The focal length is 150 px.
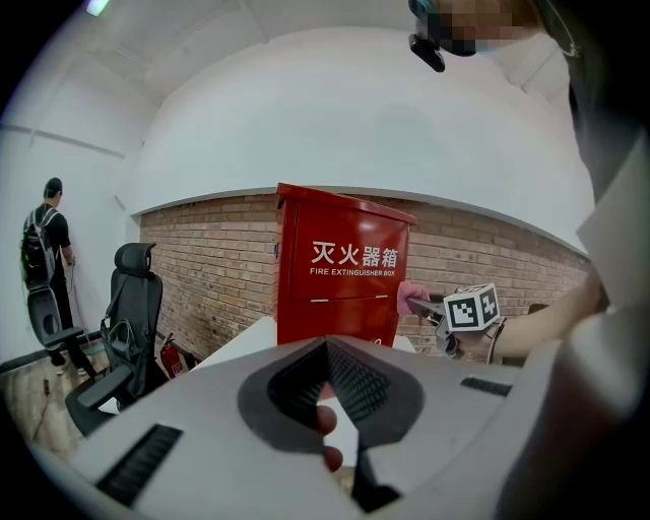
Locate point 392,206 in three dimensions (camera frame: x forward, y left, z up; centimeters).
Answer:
(69.2, -33.4, 26.7)

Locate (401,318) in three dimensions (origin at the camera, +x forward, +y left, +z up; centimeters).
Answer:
(71.6, -39.9, -29.5)

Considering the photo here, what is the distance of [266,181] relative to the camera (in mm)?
651

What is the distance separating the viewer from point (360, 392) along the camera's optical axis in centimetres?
6.8

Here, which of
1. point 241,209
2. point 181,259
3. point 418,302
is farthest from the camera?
point 181,259

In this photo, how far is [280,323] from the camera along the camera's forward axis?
0.943 feet

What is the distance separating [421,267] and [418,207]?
0.979 ft

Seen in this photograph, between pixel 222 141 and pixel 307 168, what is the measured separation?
622mm

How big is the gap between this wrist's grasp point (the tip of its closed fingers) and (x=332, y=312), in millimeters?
223

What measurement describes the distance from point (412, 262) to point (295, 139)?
822 millimetres

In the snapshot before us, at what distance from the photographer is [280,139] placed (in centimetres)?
62.2

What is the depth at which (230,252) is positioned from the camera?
34.38 inches

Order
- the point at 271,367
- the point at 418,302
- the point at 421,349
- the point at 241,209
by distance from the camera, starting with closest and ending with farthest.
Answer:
1. the point at 271,367
2. the point at 418,302
3. the point at 421,349
4. the point at 241,209

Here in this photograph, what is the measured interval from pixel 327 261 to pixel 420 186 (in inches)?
21.56

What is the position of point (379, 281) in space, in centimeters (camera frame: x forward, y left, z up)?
(36.0, -13.4, -5.0)

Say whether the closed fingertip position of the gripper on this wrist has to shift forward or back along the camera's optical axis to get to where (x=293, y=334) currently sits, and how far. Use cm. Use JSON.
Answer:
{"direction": "forward", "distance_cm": 18.8}

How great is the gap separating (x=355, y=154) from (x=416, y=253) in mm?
536

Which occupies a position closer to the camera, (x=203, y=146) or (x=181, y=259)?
(x=203, y=146)

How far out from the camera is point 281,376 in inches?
2.51

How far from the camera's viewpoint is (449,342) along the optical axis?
24.0 cm

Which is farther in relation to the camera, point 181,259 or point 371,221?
point 181,259

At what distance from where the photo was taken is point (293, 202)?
274 mm

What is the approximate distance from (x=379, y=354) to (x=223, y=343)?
129.5 centimetres

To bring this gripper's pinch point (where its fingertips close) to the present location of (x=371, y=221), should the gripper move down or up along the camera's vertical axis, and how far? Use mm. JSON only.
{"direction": "up", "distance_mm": 142}

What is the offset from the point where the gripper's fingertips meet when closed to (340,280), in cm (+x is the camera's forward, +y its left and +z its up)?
(21.3, -2.7, 1.2)

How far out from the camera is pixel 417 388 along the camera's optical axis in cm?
4.5

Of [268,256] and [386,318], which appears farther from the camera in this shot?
[268,256]
